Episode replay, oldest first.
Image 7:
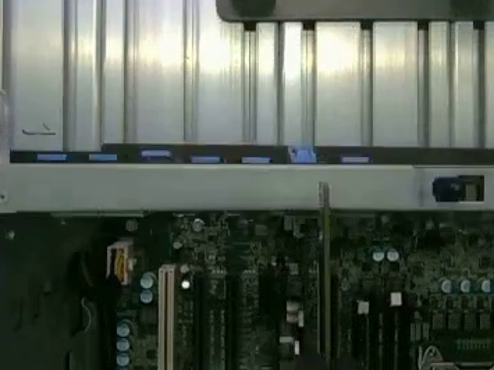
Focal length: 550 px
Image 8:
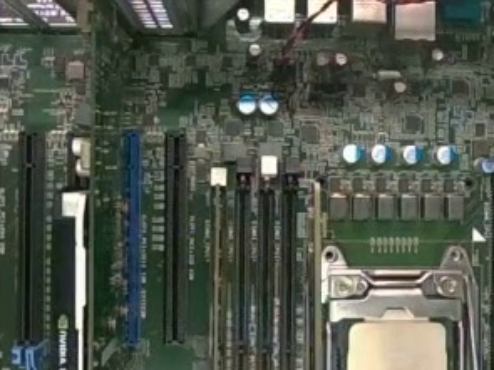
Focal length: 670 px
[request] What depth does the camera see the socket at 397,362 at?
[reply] roughly 11in
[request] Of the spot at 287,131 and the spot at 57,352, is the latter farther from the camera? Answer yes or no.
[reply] no
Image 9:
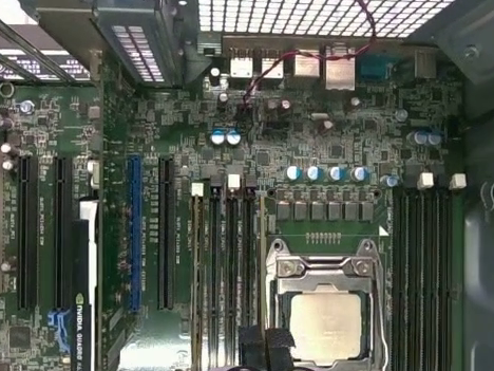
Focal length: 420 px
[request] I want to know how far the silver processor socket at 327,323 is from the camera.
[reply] roughly 10in
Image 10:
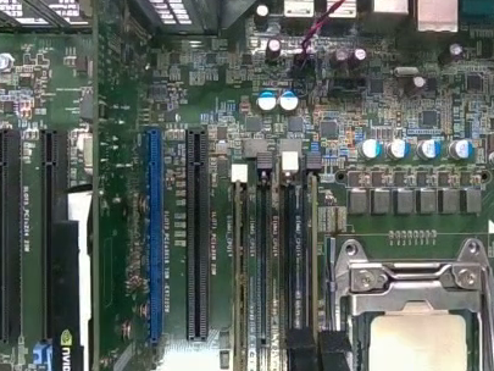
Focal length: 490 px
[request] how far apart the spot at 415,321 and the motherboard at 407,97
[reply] roughly 4in
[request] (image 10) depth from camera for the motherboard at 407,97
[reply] roughly 8in
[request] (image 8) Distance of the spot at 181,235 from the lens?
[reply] roughly 11in
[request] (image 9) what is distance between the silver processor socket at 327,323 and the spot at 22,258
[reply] roughly 7in
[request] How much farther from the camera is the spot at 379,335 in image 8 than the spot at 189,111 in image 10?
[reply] 3in
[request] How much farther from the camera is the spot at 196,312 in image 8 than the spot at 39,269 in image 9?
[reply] 2in
